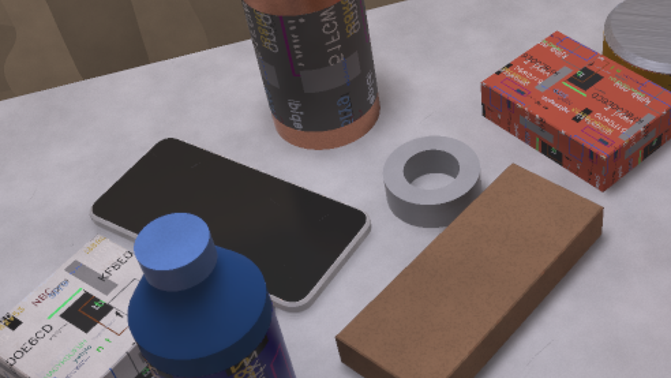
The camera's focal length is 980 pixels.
<question>Give the depth of pixel (x=591, y=122) relative to the camera. (in centimeters) No need to be exact. Use a full sentence.</question>
<answer>The distance from the camera to pixel (x=591, y=122) is 55 centimetres.</answer>
<question>Is the bottle at (x=213, y=343) or pixel (x=101, y=142) the nearer one? Use a full sentence.</question>
<answer>Between the bottle at (x=213, y=343) and pixel (x=101, y=142), the lens is nearest to the bottle at (x=213, y=343).</answer>
<question>Could you tell me how far apart the bottle at (x=213, y=343) and pixel (x=565, y=249) really are? (in centimeters) No need to be exact. Use a full sentence.</question>
<answer>The distance from the bottle at (x=213, y=343) to pixel (x=565, y=249) is 19 centimetres.</answer>
<question>Give the depth of pixel (x=272, y=262) relative to the camera. (in centimeters) No need to be exact. Use a full sentence.</question>
<answer>The distance from the camera to pixel (x=272, y=262) is 53 centimetres.</answer>
<question>I'm wondering how far pixel (x=591, y=122) is from pixel (x=101, y=142). (in centimeters) No need to be exact. Tell me briefly.</question>
<answer>Straight-line distance, pixel (x=101, y=142) to pixel (x=591, y=122): 31 centimetres.</answer>
<question>Check which of pixel (x=565, y=249) and pixel (x=438, y=138) is farther from the camera. Use a full sentence.</question>
<answer>Ranking pixel (x=565, y=249) and pixel (x=438, y=138) by depth, the farther comes out as pixel (x=438, y=138).</answer>
